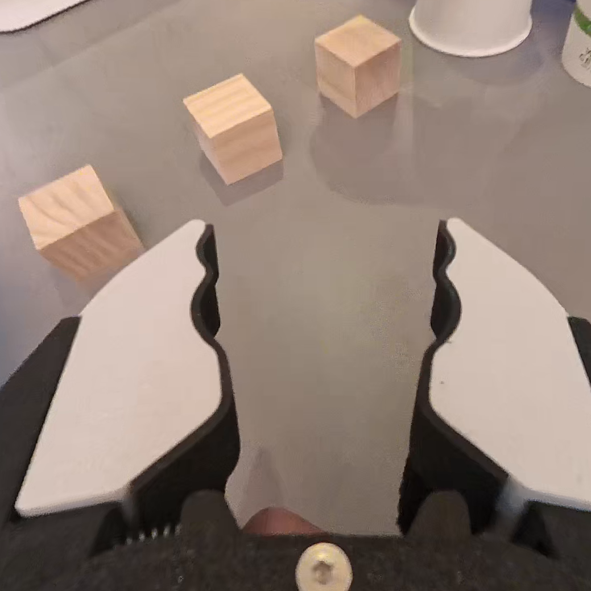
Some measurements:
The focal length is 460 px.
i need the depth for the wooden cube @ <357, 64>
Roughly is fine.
Its depth is about 256 mm.

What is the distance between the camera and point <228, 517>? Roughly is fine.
61 mm or so.

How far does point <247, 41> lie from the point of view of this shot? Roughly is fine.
It's 344 mm away.

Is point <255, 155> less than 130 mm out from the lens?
no

